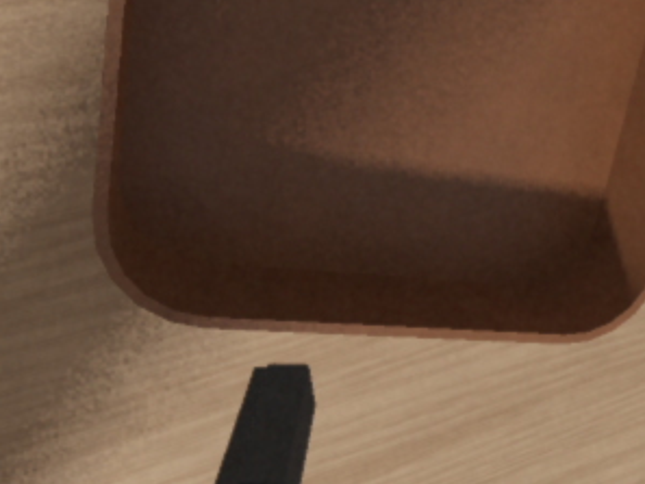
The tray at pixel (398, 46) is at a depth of 0.260 m.
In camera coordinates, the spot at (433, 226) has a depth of 0.285 m.
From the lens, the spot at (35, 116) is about 0.255 m away.
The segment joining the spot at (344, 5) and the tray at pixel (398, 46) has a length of 0.022 m.
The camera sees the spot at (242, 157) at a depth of 0.265 m.
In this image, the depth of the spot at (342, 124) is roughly 0.266 m.
